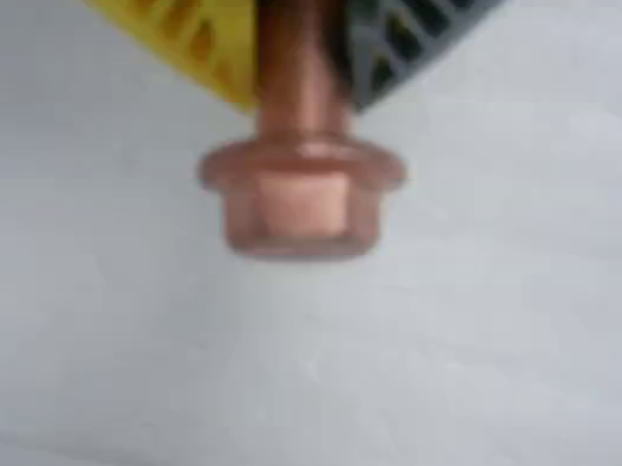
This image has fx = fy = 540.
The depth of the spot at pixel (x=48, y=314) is 218 millimetres.
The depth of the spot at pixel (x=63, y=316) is 218 millimetres.
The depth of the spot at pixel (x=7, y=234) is 218 millimetres.
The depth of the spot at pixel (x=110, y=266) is 216 millimetres.
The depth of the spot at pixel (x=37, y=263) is 218 millimetres.
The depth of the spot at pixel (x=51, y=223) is 217 millimetres.
